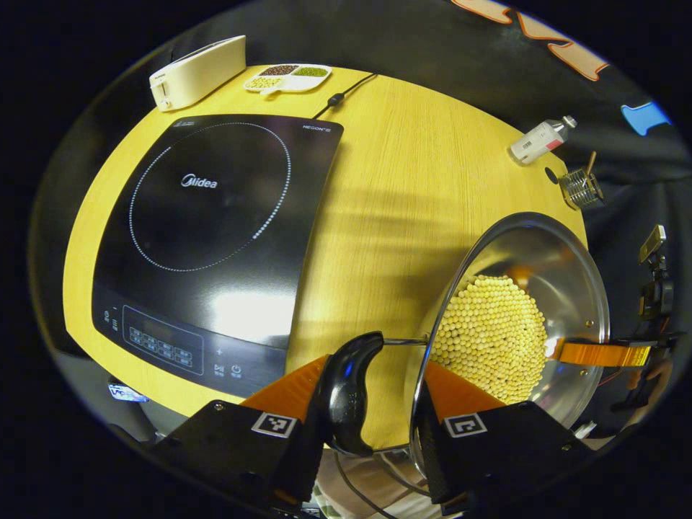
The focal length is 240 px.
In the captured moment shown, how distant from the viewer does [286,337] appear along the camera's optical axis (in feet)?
0.601

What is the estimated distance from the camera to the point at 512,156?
0.328 meters

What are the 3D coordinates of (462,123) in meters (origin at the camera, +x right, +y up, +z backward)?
(0.219, 0.311, -0.338)

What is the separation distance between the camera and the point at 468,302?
0.174 meters

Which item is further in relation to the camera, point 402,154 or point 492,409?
point 402,154

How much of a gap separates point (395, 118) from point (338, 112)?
9.6 cm

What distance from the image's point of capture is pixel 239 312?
17.9 centimetres

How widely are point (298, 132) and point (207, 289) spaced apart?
20.9 centimetres

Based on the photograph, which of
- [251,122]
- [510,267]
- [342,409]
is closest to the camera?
[342,409]

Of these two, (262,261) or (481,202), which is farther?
(481,202)

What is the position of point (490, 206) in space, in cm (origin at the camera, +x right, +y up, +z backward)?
(21.9, 9.5, -29.6)

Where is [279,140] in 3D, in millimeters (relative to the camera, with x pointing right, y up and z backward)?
(-79, 151, -220)

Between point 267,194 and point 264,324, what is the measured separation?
0.436ft

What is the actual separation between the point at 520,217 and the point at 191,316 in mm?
283

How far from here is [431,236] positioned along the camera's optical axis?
270 mm

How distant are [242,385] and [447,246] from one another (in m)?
0.290

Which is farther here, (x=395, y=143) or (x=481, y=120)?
(x=481, y=120)

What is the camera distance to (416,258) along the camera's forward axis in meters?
0.261

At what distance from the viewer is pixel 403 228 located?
0.268m

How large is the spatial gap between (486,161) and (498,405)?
416 millimetres

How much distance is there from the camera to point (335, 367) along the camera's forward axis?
101 mm

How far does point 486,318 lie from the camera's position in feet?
0.558

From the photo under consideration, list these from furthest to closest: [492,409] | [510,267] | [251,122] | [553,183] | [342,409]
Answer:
[553,183]
[251,122]
[510,267]
[342,409]
[492,409]
